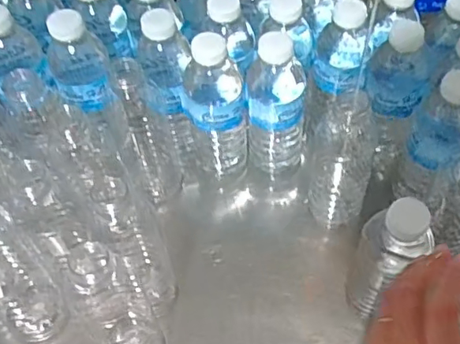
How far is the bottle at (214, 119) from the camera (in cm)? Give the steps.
Endpoints: (206, 32), (222, 187)
Real size ≈ 16.1 cm
Size in pixels = √((222 - 206)² + (187 - 32)²) = 156 px
Focal length ≈ 550 px
Distance = focal length × real size / size in pixels = 550 × 16.1 / 156 = 56.8 cm
